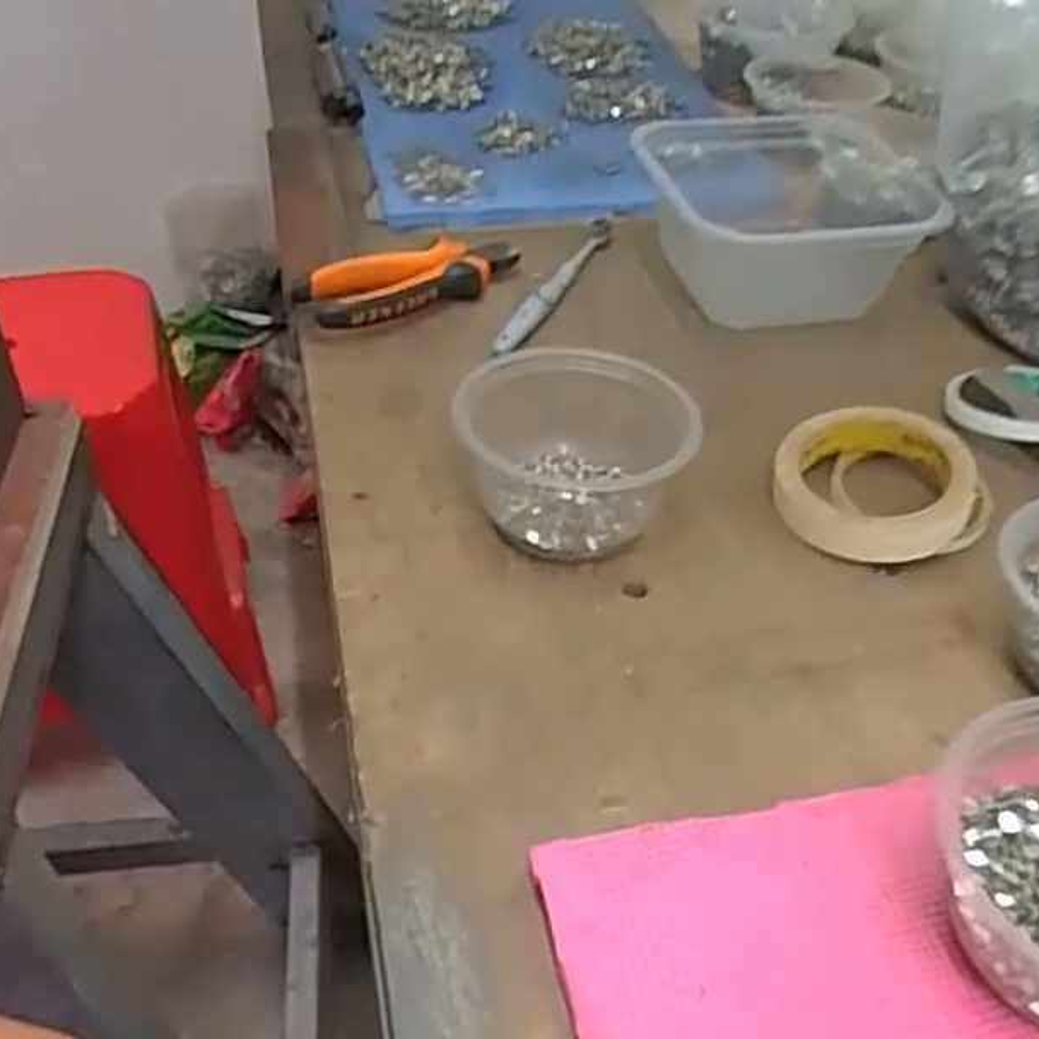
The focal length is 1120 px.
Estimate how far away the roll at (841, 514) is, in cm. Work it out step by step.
Opposite edges: (772, 489), (988, 491)
Physical span ≈ 11.2 cm
Apparent span = √((988 - 772)² + (491 - 489)²) = 216 px
Distance = focal length · physical span / apparent span = 1120 · 11.2 / 216 = 58.1 cm
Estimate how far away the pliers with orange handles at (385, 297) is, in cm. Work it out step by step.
Opposite edges: (293, 300), (520, 253)
Physical span ≈ 14.6 cm
Apparent span = √((520 - 293)² + (300 - 253)²) = 232 px
Distance = focal length · physical span / apparent span = 1120 · 14.6 / 232 = 70.5 cm
